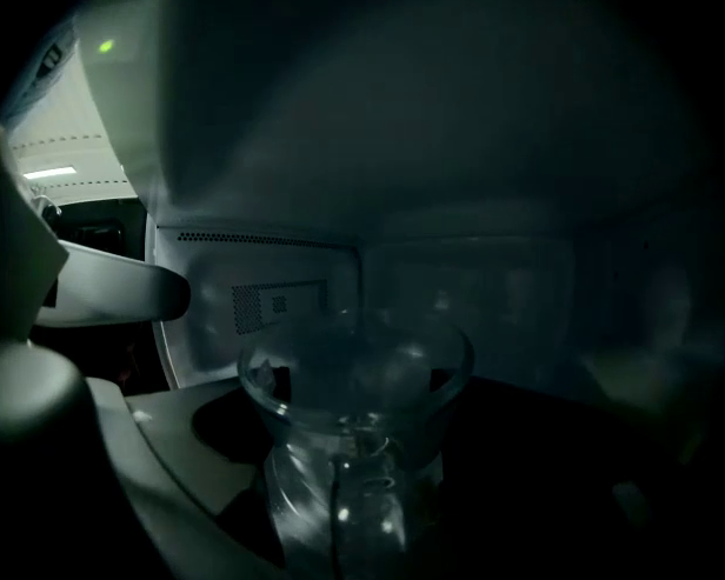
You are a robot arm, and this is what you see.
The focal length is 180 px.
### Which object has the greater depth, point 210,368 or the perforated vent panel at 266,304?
The perforated vent panel at 266,304, by depth.

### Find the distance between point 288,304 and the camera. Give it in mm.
Depth: 220 millimetres.

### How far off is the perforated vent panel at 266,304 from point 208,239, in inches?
Close to 3.8 inches.

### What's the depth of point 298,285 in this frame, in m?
Maybe 0.229 metres.

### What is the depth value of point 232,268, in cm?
15.1 centimetres from the camera.

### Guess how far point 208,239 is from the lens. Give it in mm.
120 millimetres, roughly.

